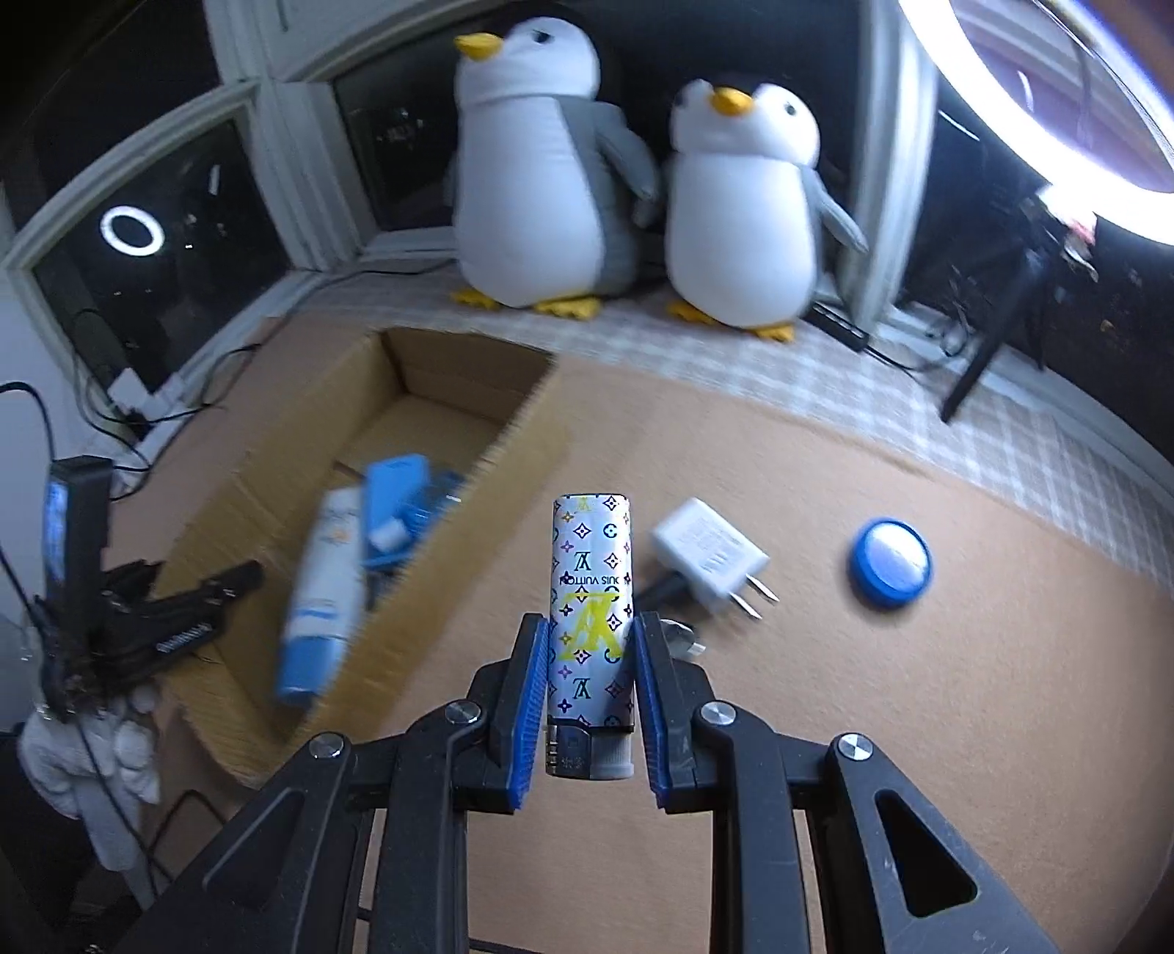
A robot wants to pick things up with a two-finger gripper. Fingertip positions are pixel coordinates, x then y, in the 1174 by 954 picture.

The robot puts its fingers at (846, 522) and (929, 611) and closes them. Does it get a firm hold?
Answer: Yes

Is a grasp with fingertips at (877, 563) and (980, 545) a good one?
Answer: No

